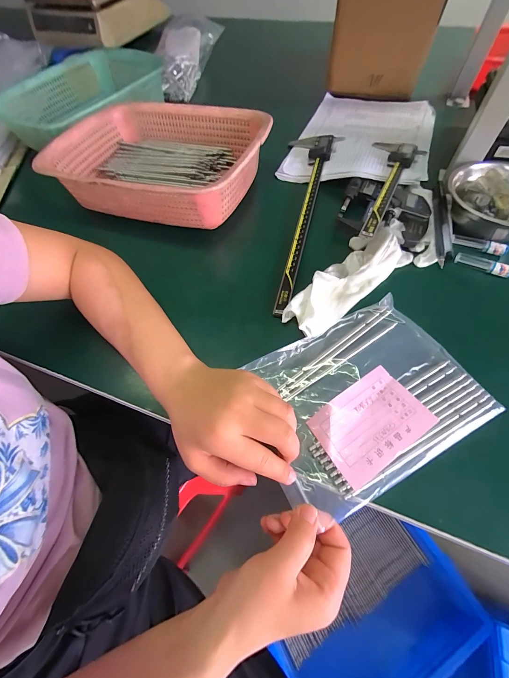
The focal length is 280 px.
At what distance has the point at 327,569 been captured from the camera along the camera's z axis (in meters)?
0.199

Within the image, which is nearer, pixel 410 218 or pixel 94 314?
pixel 94 314

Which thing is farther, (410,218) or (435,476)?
(410,218)

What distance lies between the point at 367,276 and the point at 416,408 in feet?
0.505

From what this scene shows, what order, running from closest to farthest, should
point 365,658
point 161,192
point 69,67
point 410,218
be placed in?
point 161,192, point 410,218, point 69,67, point 365,658

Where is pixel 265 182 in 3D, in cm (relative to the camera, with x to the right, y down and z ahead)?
(1.9, -25.5, 44.9)

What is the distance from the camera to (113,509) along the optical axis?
12.16 inches

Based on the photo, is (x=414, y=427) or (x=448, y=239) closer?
(x=414, y=427)

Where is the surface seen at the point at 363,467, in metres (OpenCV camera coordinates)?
(0.089, 0.105, 0.227)

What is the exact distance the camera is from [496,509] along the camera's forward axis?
0.241 metres

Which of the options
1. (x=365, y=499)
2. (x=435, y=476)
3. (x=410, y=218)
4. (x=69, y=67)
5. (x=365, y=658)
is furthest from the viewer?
(x=365, y=658)

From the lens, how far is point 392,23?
498mm

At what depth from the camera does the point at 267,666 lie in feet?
1.327

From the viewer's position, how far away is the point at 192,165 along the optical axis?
419mm

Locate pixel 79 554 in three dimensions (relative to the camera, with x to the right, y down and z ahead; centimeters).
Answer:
(-18.2, 22.3, 29.2)

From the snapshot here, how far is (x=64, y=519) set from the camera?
304mm

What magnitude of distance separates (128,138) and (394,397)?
0.548 metres

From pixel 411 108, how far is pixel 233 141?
0.357 meters

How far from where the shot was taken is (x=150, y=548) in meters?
0.332

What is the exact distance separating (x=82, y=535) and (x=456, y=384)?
1.323 ft

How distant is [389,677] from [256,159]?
38.61 inches

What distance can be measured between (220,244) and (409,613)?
0.904 metres

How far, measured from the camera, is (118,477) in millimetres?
326
